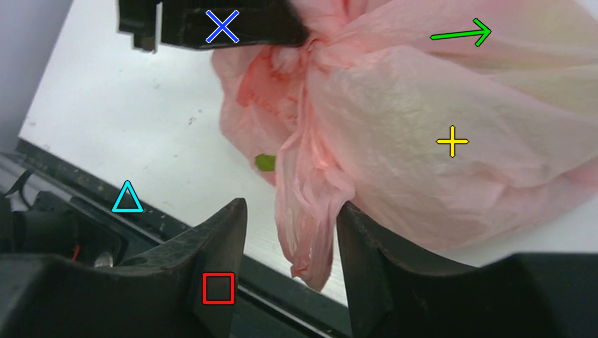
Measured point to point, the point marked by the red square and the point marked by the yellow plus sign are 114 mm apart.
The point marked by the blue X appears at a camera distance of 165 mm.
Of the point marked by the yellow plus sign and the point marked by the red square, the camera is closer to the point marked by the red square.
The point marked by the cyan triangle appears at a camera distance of 382 mm.
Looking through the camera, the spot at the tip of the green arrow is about 143 mm away.
